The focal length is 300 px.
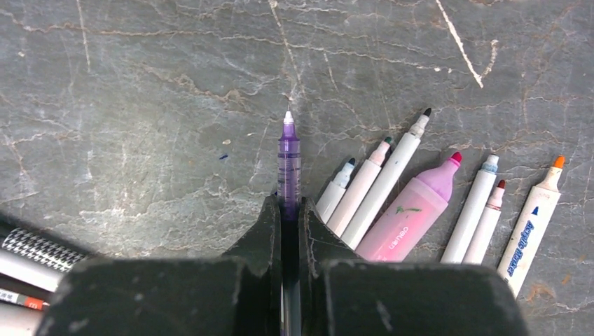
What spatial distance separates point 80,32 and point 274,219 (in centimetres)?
11.9

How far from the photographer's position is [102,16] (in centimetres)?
13.2

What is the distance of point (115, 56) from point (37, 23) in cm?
3.3

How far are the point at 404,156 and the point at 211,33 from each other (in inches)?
4.38

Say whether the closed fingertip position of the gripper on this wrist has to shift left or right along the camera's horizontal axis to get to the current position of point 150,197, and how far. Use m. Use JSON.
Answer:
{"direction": "left", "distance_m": 0.069}

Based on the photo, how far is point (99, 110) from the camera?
138 mm

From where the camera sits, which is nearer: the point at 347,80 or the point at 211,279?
the point at 211,279

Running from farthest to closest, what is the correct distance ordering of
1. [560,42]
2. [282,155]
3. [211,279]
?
1. [560,42]
2. [282,155]
3. [211,279]

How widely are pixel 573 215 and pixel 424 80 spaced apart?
0.418ft

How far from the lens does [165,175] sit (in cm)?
14.6

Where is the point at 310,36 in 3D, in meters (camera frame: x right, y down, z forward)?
(0.007, -0.064, 0.145)

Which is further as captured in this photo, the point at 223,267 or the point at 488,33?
the point at 488,33

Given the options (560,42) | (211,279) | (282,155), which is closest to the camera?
(211,279)

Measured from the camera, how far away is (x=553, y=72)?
16.5 cm

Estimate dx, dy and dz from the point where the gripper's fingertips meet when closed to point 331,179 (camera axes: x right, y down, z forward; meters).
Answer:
(0.020, -0.011, 0.008)

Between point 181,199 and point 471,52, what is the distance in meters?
0.167

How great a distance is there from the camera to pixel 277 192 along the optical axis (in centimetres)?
14.7

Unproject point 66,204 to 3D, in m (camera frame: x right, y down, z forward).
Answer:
(-0.108, 0.017, 0.142)

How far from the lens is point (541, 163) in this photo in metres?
0.173

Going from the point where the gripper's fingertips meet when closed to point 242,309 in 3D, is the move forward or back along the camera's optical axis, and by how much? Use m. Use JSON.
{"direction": "back", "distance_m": 0.109}

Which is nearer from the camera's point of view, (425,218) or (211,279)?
(211,279)

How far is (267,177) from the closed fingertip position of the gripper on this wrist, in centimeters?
1.8

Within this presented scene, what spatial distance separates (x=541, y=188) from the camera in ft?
0.554

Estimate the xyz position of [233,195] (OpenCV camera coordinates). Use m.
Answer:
(-0.031, 0.013, 0.152)

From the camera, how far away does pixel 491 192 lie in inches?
6.66

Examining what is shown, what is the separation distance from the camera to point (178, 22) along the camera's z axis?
0.137 meters

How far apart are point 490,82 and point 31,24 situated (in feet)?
0.725
